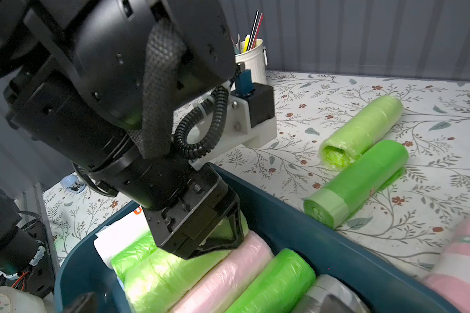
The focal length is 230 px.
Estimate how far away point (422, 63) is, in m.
0.46
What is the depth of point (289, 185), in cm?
35.6
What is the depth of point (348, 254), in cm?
19.6
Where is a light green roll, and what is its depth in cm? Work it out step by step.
Location: (375, 119)
Edge pixels: (325, 163), (399, 100)
Apparent size = sqrt((399 - 325)^2 + (163 - 100)^2) = 97 px
True size: about 14.3 cm
Distance = focal length * true size / apparent size = 230 * 14.3 / 97 = 33.9 cm
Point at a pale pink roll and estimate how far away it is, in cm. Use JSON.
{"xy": [205, 302], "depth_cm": 21.9}
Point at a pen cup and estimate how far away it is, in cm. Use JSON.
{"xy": [254, 58], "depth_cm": 52.7}
